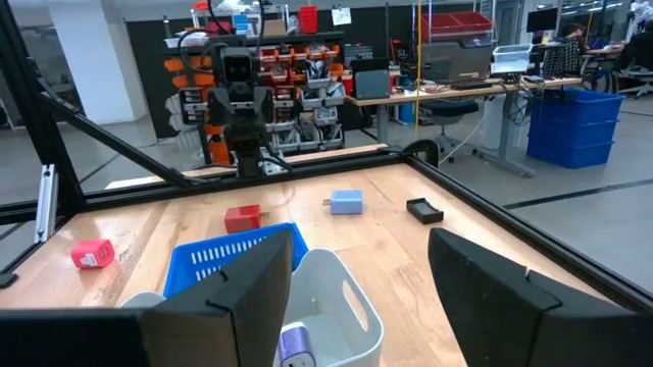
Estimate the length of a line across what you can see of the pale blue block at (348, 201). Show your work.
Physical span: about 5.3 cm
Opposite edges: (330, 201), (361, 201)
Span in the image = 361 - 330 = 31 px
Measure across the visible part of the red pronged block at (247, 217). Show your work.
Physical span: about 5.6 cm
Opposite edges: (225, 221), (260, 216)
Span in the image = sqrt((260 - 225)^2 + (221 - 216)^2) = 35 px
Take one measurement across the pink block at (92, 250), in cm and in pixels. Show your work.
Physical span: about 3.9 cm
Opposite edges: (92, 240), (92, 267)
Span in the image = 267 - 240 = 27 px
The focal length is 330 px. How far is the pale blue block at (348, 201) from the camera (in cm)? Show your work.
Depth = focal length * physical span / span in the image = 330 * 5.3 / 31 = 56.4 cm
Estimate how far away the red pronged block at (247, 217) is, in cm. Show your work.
Depth = focal length * physical span / span in the image = 330 * 5.6 / 35 = 52.8 cm
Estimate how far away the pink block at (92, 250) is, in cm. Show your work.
Depth = focal length * physical span / span in the image = 330 * 3.9 / 27 = 47.7 cm
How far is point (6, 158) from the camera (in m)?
3.842
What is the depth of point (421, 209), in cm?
52.2
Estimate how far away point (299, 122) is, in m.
2.294
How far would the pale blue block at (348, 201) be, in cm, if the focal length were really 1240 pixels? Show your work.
Depth = focal length * physical span / span in the image = 1240 * 5.3 / 31 = 212.0 cm
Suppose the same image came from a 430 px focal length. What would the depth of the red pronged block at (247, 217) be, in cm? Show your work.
Depth = focal length * physical span / span in the image = 430 * 5.6 / 35 = 68.8 cm
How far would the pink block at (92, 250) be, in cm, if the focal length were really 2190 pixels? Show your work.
Depth = focal length * physical span / span in the image = 2190 * 3.9 / 27 = 316.3 cm
